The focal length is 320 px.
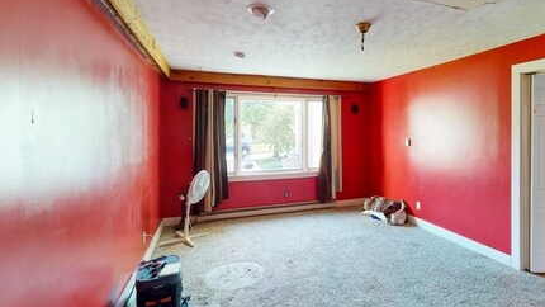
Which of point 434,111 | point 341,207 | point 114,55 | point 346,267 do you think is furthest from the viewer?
point 341,207

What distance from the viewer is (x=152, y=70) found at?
4467mm

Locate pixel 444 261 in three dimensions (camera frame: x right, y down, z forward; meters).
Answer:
(1.92, 1.21, 3.27)

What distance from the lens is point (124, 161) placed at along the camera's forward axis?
2.96m

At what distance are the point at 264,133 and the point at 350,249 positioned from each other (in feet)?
8.97

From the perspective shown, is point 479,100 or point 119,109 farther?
point 479,100

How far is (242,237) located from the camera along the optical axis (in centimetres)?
448

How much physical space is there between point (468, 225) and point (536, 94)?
1.71 m

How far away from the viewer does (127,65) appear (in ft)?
10.1

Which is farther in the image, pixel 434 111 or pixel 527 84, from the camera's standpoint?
pixel 434 111

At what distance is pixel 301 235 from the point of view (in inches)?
176

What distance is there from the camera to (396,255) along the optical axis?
353cm

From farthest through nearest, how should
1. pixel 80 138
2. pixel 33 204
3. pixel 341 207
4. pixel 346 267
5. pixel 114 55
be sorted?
pixel 341 207 > pixel 346 267 > pixel 114 55 > pixel 80 138 > pixel 33 204

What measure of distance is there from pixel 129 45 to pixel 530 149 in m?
3.98

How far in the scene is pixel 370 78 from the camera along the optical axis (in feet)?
17.8

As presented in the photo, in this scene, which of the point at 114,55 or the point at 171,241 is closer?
the point at 114,55

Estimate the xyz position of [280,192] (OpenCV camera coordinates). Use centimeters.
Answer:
(20, 71, 584)

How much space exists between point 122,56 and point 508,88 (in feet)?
12.3

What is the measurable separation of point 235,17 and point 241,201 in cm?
348

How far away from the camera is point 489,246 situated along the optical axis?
3.32 m

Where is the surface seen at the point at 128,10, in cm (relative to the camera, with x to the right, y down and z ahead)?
(-100, -102, 253)

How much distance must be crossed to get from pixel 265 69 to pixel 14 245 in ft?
13.0

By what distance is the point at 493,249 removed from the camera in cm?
327
